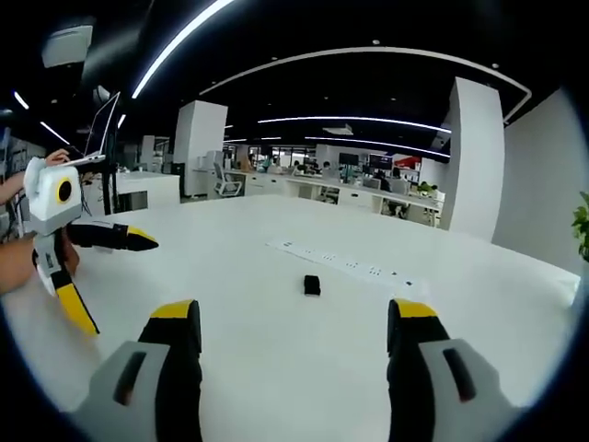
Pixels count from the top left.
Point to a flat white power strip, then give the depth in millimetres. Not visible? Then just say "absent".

[345, 265], 307 millimetres

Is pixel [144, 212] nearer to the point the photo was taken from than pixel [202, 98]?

Yes.

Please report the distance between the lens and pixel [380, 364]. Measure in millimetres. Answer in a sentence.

The camera is 119 millimetres from pixel [380, 364].

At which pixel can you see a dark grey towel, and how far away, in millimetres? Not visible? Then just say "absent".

absent

